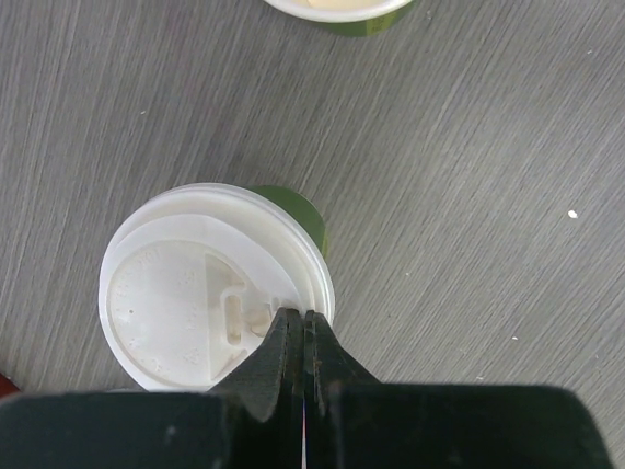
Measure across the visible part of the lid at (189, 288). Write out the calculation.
True size ≈ 8.6 cm
Edges: (104, 334), (304, 227)
Apparent size = √((304 − 104)² + (334 − 227)²) = 227 px
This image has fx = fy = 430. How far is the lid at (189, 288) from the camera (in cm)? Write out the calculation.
Distance = focal length × true size ÷ apparent size = 430 × 8.6 ÷ 227 = 16.3 cm
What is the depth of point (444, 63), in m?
0.22
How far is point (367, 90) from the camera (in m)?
0.23
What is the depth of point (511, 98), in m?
0.22
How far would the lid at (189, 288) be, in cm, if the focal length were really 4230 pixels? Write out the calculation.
Distance = focal length × true size ÷ apparent size = 4230 × 8.6 ÷ 227 = 160.3 cm
